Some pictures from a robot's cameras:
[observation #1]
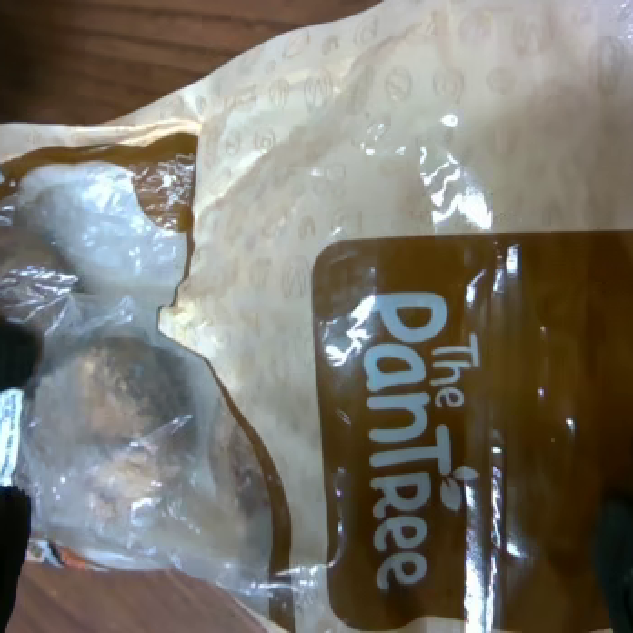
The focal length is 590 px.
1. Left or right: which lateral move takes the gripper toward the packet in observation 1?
right
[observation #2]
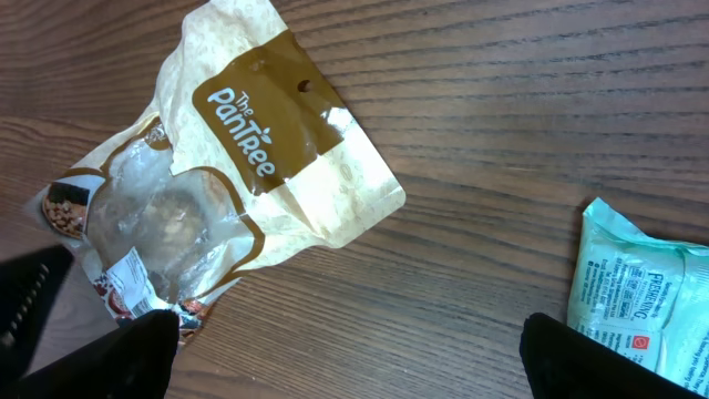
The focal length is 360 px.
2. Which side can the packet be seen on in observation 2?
left
